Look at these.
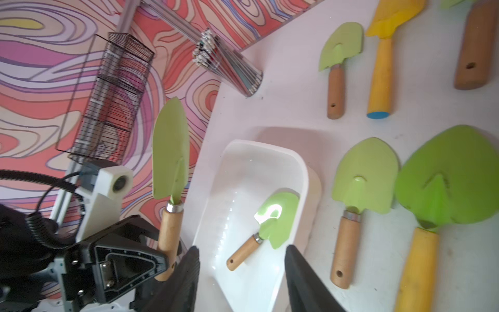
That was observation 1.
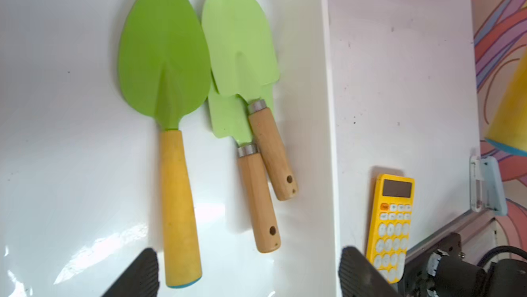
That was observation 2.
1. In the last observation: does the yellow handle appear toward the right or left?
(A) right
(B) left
B
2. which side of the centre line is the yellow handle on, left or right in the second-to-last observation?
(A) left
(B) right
B
